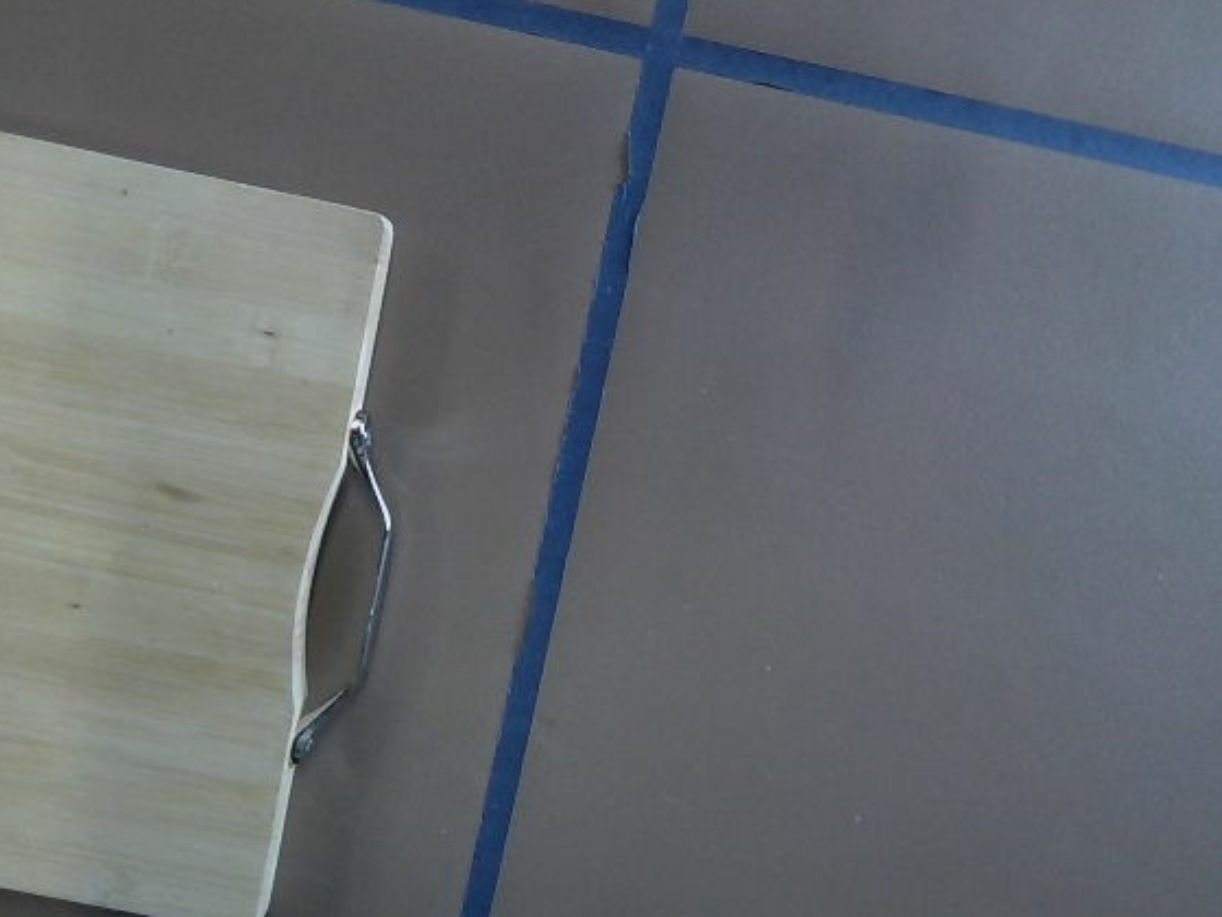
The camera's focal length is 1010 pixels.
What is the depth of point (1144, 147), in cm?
33.4
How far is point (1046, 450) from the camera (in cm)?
34.2
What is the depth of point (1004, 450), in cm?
34.1
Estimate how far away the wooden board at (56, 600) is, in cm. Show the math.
Real size ~ 24.2 cm
Edges: (3, 884), (139, 164)
Apparent size = sqrt((139 - 3)**2 + (884 - 164)**2) = 733 px
Distance from the camera = focal length * real size / apparent size = 1010 * 24.2 / 733 = 33.3 cm
